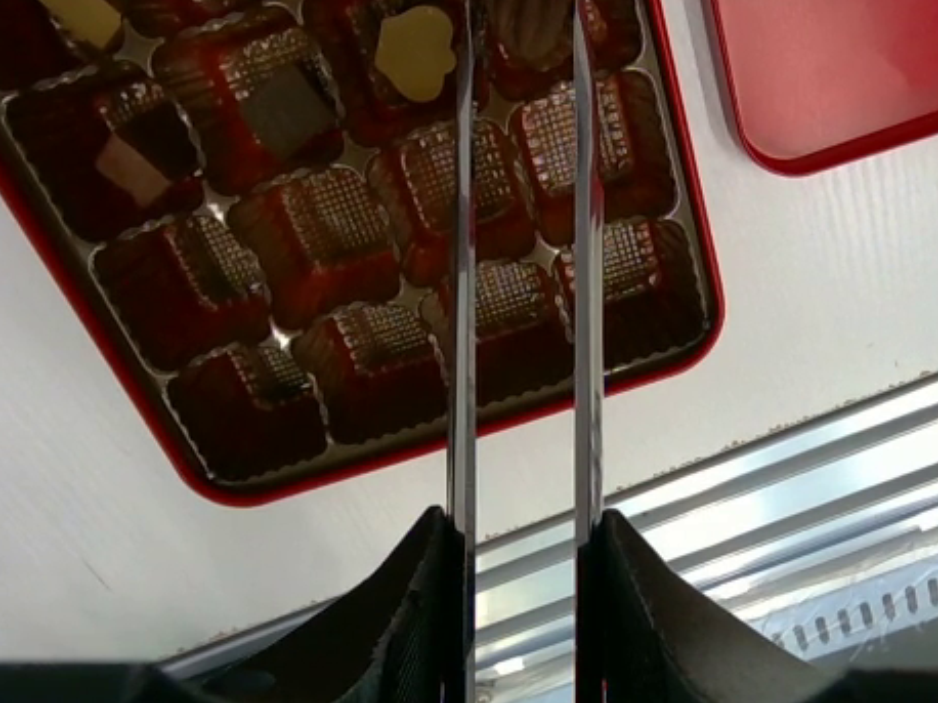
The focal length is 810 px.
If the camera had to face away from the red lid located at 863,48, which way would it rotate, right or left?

Left

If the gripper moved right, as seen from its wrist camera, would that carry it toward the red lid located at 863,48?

Yes

